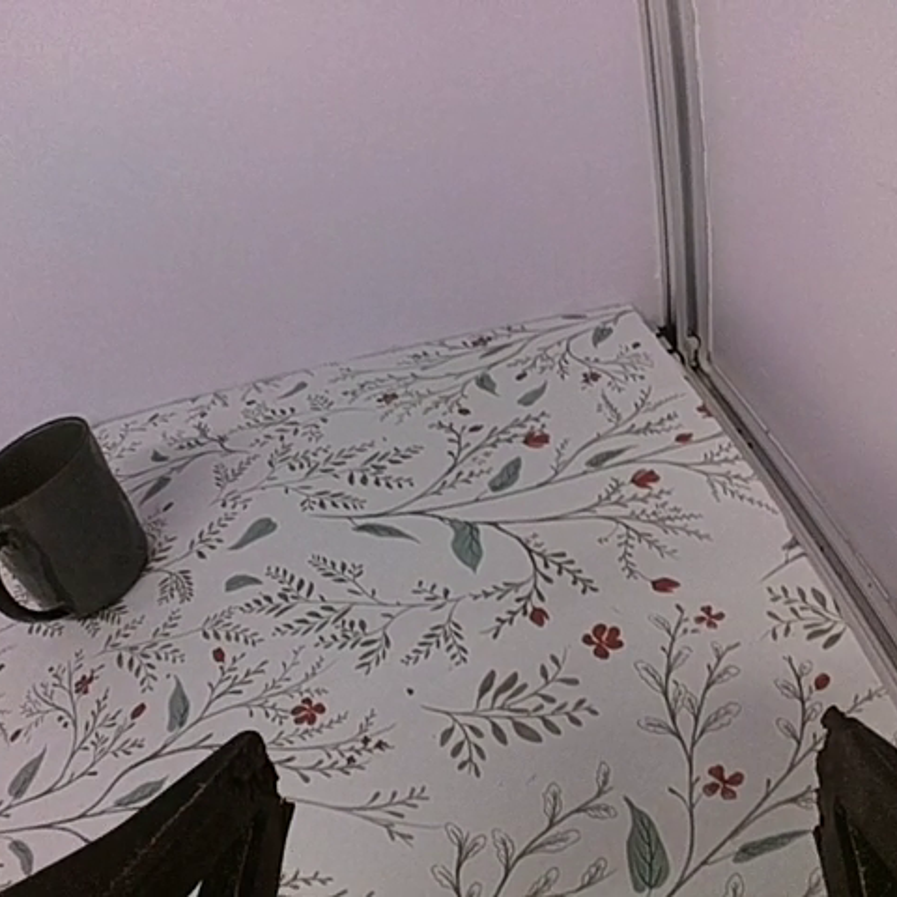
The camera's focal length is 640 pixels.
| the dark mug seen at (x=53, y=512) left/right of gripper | Left |
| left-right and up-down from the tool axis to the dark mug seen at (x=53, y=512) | Left 244 mm; down 52 mm |
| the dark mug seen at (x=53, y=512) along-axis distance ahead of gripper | 154 mm |
